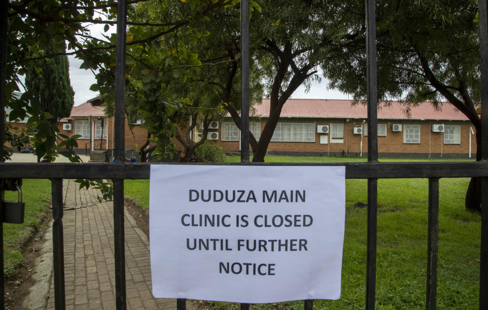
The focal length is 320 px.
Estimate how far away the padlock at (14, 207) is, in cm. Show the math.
Opposite edges: (16, 184), (16, 224)
True span ≈ 15.8 cm
Span in the image = 224 − 184 = 40 px
Distance from the camera = focal length × true span ÷ span in the image = 320 × 15.8 ÷ 40 = 126.4 cm
